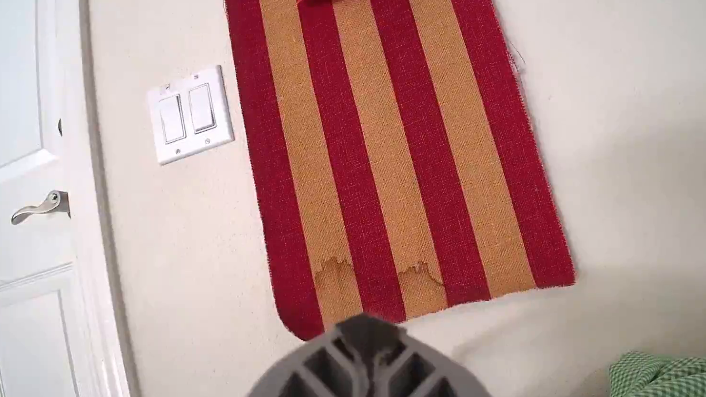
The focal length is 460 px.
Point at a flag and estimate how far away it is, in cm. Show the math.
Location: (406, 200)
Opposite edges: (244, 119), (504, 40)
Span in the image = sqrt((504 - 244)^2 + (119 - 40)^2) = 272 px
Actual span: about 34.1 cm
Depth = focal length * actual span / span in the image = 460 * 34.1 / 272 = 57.7 cm
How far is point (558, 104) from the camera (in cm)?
53.6
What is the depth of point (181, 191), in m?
0.618
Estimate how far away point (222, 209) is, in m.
0.601
